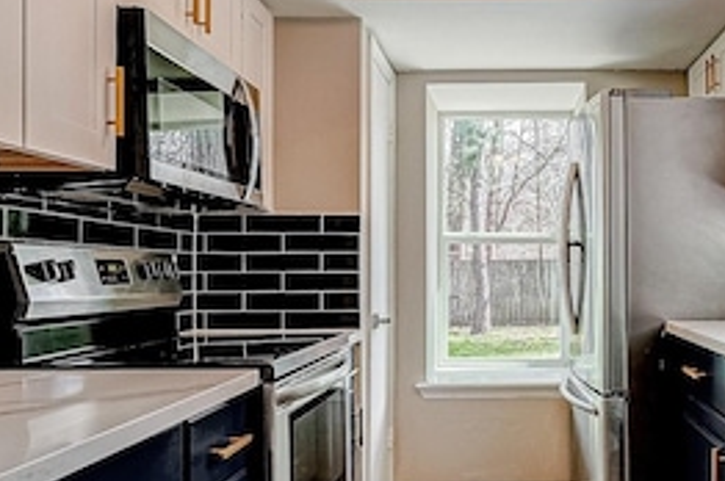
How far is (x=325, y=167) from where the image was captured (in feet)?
10.6

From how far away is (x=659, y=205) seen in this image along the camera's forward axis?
2.74m

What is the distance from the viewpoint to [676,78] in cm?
377

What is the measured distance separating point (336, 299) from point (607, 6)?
58.0 inches

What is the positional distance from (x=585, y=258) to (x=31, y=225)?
1.82 meters

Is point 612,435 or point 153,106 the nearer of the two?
point 153,106

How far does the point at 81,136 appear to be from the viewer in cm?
181

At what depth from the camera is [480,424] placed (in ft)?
12.5

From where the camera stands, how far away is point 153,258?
2.70 meters

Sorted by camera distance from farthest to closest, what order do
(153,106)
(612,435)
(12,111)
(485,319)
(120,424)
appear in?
(485,319) → (612,435) → (153,106) → (12,111) → (120,424)

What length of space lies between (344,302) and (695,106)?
58.3 inches

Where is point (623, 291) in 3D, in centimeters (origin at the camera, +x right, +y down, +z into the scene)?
(91, 18, 274)

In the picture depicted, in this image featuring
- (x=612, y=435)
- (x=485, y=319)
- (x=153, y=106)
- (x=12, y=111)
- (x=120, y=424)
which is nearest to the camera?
(x=120, y=424)

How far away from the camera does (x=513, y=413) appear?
149 inches

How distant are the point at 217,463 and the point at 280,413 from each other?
28 centimetres

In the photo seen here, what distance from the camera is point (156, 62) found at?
2.05 meters

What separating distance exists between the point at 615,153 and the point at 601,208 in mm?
199

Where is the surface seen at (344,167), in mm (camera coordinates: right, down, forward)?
(-49, -277, 3206)

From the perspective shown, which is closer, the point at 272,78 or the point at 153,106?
the point at 153,106

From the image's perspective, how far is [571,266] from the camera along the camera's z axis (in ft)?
10.6

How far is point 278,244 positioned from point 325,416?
1013 mm

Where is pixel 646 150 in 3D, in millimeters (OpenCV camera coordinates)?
(990, -314, 2755)

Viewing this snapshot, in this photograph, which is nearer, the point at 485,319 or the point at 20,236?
the point at 20,236
